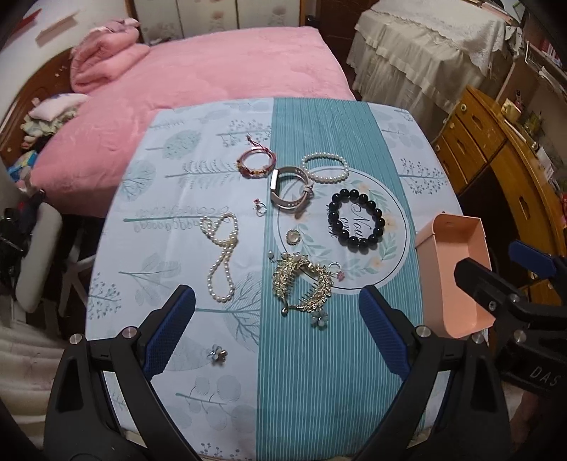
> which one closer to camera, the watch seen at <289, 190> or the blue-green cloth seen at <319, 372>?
the blue-green cloth
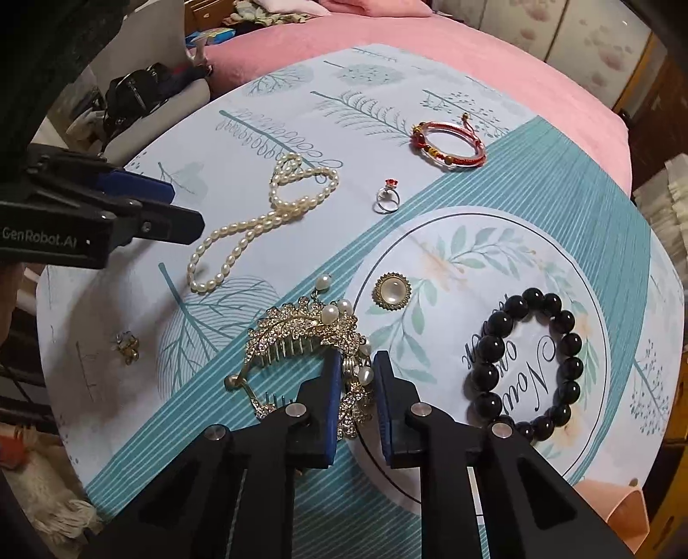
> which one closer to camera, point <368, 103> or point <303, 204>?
point <303, 204>
